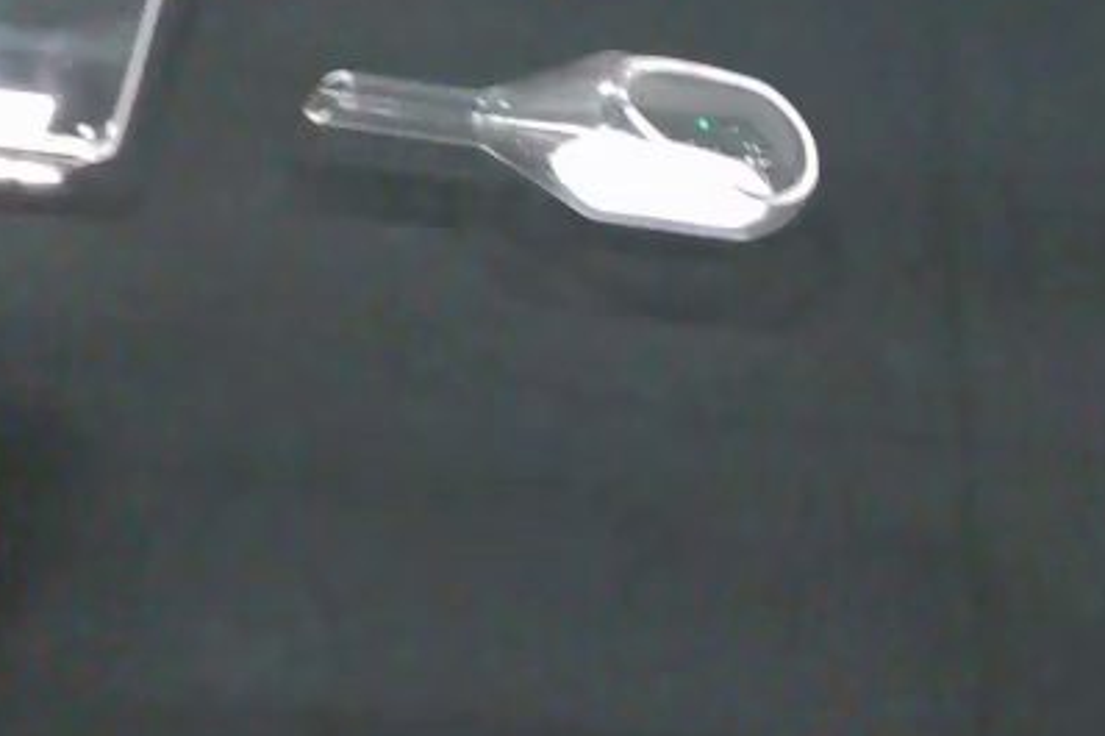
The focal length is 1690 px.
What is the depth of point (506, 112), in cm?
36.4
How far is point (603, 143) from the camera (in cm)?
36.4
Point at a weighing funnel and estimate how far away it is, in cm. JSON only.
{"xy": [614, 154], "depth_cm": 36.4}
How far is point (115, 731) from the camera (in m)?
0.291
